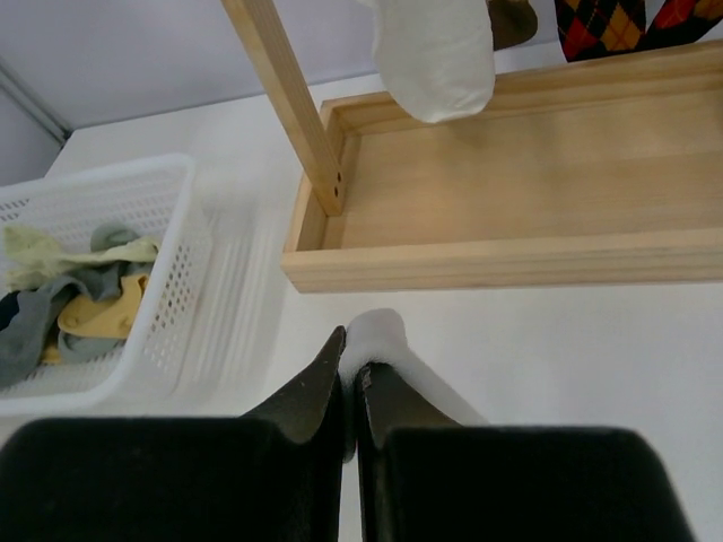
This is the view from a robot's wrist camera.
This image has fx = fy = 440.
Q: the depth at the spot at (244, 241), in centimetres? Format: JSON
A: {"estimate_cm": 50.8}
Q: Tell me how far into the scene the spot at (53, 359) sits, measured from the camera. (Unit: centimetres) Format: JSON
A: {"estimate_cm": 46.6}
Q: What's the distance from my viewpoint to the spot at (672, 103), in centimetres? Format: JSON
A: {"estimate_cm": 44.4}
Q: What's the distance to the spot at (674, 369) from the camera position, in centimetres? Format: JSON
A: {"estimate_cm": 31.7}
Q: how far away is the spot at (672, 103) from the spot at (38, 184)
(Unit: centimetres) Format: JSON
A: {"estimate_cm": 68.8}
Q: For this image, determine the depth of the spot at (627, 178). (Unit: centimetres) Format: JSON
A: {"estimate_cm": 41.1}
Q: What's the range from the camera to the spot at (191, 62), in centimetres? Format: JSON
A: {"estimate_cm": 67.0}
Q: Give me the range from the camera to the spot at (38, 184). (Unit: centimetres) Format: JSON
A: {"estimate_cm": 49.6}
